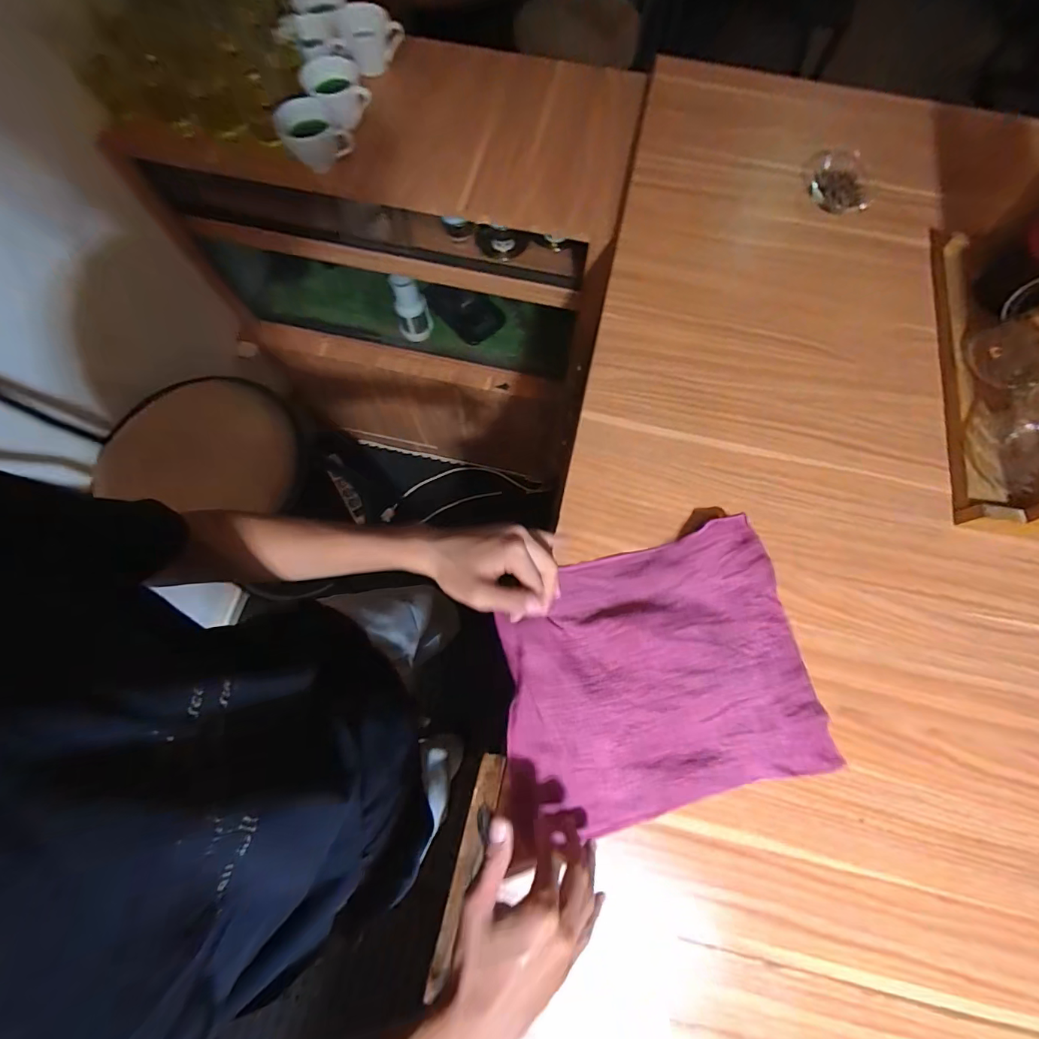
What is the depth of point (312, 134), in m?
0.698
